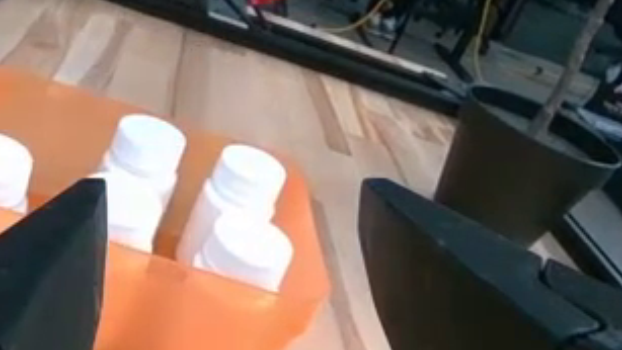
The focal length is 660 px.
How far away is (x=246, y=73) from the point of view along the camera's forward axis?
2.216 feet

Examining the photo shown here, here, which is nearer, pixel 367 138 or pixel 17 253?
pixel 17 253

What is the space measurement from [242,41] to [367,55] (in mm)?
183

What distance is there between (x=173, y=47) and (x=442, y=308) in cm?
60.9

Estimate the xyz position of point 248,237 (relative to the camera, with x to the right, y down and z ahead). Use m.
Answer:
(-0.028, 0.027, 0.290)

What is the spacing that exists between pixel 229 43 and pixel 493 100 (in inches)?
11.44

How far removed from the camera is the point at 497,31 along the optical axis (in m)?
4.67

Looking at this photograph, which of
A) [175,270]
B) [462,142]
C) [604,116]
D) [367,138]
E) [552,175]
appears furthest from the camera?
[604,116]

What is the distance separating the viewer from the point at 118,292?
268 millimetres

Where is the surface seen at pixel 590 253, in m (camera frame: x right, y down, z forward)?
(0.222, 0.061, 0.593)

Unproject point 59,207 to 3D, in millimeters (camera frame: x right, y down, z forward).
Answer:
(-36, 5, 91)

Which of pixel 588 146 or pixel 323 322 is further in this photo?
pixel 588 146

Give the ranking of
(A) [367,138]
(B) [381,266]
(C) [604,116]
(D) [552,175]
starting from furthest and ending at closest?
(C) [604,116]
(A) [367,138]
(D) [552,175]
(B) [381,266]

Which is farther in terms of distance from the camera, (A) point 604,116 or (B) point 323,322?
(A) point 604,116

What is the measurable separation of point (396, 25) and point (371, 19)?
189 millimetres

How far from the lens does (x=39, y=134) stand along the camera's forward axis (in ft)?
1.16

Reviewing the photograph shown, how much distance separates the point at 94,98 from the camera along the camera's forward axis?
35.1cm

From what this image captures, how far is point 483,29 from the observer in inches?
182.84

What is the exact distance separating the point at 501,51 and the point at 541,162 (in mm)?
4466

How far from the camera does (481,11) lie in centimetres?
457.6

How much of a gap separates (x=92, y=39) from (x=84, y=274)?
1.780 ft

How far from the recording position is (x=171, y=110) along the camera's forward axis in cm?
53.1

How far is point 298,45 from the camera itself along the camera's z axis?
0.77 meters
